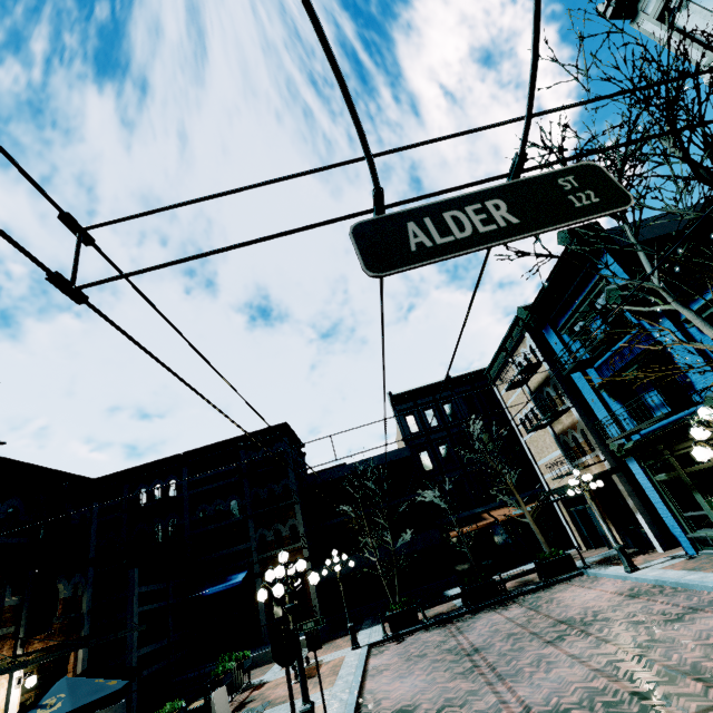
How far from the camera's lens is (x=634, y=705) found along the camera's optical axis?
5785 mm

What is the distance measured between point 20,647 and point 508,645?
16.0 metres

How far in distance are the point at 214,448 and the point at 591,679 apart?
23.1 m

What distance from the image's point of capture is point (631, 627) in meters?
8.68

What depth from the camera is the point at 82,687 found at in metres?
8.52

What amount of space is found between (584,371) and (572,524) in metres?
10.7

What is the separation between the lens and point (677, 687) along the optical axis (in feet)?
19.3

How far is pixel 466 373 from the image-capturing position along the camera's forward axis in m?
29.1

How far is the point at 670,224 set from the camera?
13328mm

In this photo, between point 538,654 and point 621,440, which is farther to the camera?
point 621,440

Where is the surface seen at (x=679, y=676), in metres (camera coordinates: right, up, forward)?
(5.57, -5.53, 6.16)

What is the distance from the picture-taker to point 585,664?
7621 mm

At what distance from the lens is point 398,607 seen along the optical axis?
1573 centimetres

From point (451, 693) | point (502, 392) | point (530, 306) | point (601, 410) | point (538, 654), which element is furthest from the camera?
point (502, 392)

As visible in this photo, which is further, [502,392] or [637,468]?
[502,392]

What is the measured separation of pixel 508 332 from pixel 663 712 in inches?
691

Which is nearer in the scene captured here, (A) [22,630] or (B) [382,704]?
(B) [382,704]

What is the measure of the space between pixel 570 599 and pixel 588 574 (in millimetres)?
3432

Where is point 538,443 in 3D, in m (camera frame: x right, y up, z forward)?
(11.20, -5.38, 21.92)

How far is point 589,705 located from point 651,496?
10.4 metres

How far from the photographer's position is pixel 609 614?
9.95 meters

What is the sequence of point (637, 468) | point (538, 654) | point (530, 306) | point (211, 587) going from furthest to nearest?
point (211, 587) → point (530, 306) → point (637, 468) → point (538, 654)

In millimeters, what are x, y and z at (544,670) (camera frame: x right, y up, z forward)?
(4196, -7010, 7969)
